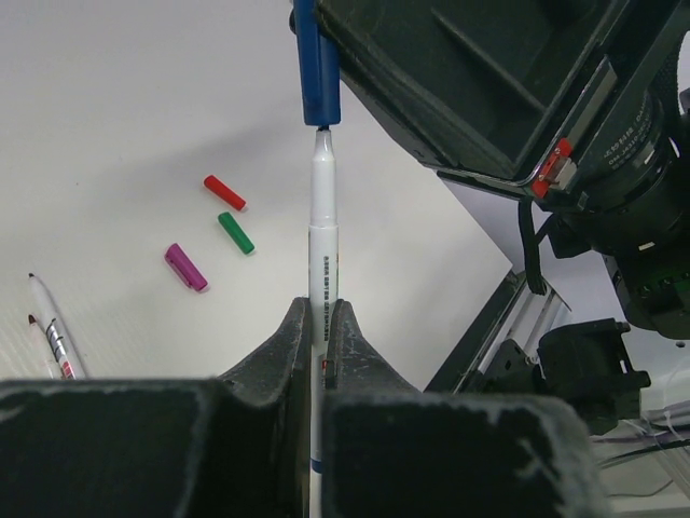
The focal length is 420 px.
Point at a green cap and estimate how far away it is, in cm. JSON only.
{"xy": [226, 220], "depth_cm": 37.6}
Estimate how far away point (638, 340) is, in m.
0.341
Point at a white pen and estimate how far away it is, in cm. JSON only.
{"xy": [66, 353], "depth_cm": 25.7}
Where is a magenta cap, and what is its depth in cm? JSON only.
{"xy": [176, 258], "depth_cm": 33.0}
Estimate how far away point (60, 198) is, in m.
0.312
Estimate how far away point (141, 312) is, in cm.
30.2
